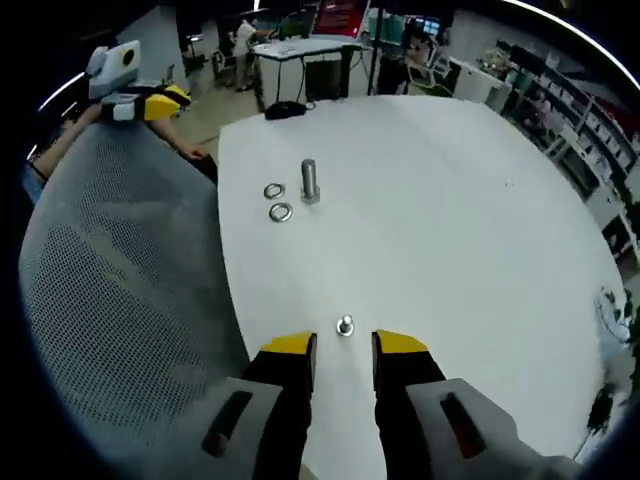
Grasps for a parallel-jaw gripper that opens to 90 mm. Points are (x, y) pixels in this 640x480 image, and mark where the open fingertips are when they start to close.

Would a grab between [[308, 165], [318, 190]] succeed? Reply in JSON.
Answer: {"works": true}

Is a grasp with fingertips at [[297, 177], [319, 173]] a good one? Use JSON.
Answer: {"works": true}

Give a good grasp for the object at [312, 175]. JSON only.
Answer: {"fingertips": [[288, 186], [330, 174]]}

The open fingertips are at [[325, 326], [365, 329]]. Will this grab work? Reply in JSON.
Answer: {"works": true}

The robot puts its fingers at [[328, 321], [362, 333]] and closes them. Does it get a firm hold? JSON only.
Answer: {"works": true}

